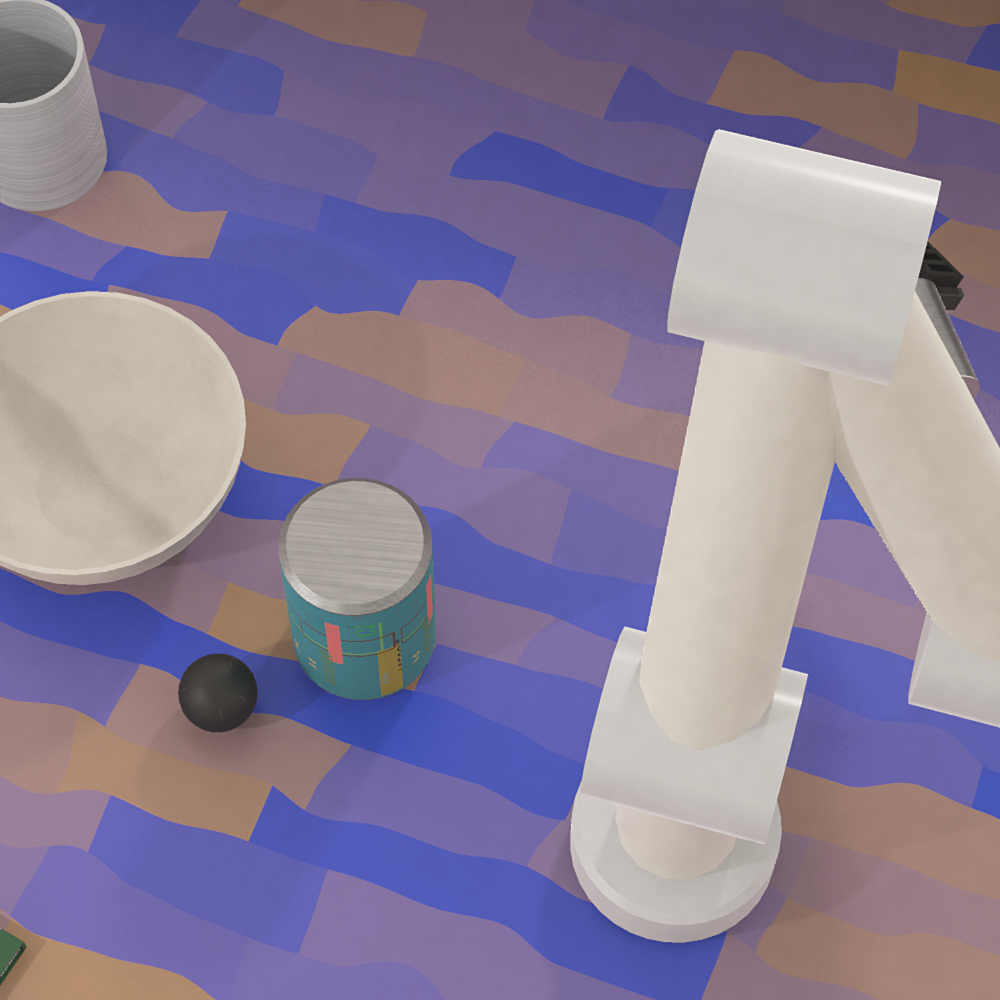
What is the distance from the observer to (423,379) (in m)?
1.353

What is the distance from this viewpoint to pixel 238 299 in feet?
4.517

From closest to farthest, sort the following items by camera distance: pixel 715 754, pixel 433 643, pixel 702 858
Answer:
1. pixel 715 754
2. pixel 702 858
3. pixel 433 643

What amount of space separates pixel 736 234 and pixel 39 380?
0.554 m

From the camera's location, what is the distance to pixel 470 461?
4.362 ft

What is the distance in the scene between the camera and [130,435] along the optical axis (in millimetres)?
1331

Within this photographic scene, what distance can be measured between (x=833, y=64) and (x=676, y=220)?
0.147m

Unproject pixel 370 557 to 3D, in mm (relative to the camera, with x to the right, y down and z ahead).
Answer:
(-62, 27, 1179)

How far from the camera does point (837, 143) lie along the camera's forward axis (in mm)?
1429

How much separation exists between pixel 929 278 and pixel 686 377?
0.626 feet

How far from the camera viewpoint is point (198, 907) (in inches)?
47.72

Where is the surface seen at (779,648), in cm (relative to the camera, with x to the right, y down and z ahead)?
(11.7, 6.2, 103.6)

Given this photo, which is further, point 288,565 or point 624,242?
point 624,242

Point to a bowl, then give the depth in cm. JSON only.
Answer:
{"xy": [110, 436], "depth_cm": 133.1}

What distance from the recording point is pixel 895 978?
1197mm

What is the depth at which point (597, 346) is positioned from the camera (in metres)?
1.364

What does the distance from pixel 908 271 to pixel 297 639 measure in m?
0.463

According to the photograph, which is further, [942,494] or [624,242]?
[624,242]
